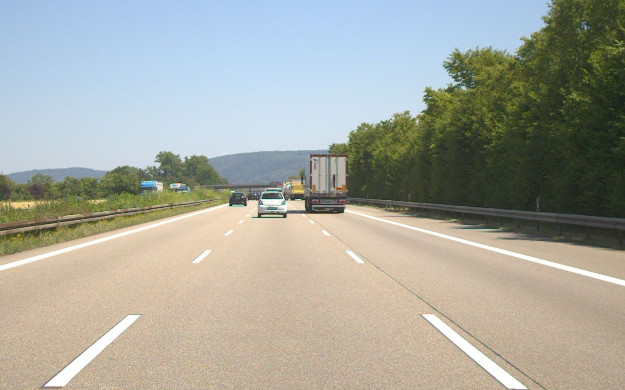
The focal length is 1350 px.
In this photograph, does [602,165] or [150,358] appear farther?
[602,165]

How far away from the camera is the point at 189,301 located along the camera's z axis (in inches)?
716

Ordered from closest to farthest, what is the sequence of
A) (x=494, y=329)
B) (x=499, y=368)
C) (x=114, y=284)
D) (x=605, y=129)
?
(x=499, y=368), (x=494, y=329), (x=114, y=284), (x=605, y=129)

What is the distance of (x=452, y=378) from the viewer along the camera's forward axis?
35.8 ft

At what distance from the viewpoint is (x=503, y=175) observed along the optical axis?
6917cm

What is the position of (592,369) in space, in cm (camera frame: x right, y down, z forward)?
(239, 148, 1151)

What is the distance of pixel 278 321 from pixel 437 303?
3.22 m

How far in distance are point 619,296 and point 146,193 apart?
59.1 meters

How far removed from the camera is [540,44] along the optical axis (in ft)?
211

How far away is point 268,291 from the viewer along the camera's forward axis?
65.7 feet

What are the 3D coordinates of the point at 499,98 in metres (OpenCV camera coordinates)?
(10.72, -5.52, 77.50)

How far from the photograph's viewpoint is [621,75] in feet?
146

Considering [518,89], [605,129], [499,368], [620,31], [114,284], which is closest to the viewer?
[499,368]

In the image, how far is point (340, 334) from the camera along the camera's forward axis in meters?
14.1

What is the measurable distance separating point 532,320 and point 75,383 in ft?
22.7

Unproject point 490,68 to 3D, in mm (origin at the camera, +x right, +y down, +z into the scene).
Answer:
(10511, -7409, 79610)

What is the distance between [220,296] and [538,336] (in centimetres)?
636

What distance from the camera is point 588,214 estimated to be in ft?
142

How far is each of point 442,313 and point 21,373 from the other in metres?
6.82

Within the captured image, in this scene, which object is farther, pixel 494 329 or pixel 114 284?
pixel 114 284

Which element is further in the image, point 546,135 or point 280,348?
point 546,135

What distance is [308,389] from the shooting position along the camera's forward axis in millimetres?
10298

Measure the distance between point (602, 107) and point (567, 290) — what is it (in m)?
26.3
